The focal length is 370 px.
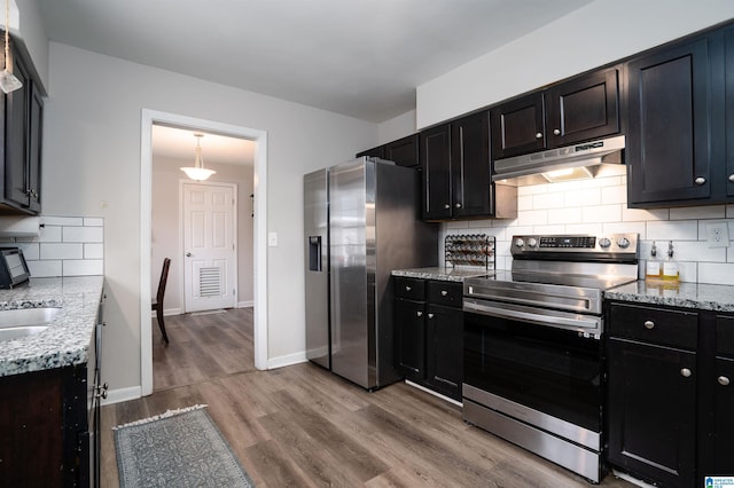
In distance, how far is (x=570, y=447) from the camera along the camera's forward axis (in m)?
1.80

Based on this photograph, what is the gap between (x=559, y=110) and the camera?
220 cm

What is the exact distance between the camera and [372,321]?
2852 mm

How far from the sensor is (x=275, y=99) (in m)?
3.43

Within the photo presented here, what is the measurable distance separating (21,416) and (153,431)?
173 centimetres

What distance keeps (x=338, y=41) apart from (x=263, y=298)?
2.17m

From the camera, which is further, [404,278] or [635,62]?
[404,278]

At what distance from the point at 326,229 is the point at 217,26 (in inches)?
64.3

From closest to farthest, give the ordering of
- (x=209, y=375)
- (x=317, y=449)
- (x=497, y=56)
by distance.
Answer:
(x=317, y=449), (x=497, y=56), (x=209, y=375)

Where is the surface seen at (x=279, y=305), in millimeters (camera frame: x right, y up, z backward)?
(-814, -569, -3406)

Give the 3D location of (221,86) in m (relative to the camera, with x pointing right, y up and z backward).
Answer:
(-1.24, 1.35, -3.15)

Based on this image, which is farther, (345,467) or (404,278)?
(404,278)

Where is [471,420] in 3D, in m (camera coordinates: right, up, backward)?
(0.64, -1.08, -2.25)

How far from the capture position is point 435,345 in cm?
262

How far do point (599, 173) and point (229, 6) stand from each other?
95.1 inches

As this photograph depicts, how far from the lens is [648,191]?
1868 mm

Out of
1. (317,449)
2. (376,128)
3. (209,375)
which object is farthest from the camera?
(376,128)

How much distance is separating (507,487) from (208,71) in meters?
3.36

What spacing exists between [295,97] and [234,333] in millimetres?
2881

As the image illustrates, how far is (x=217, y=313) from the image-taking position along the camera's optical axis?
5812 mm

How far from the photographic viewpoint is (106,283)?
260 centimetres

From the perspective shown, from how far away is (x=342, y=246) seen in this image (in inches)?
119
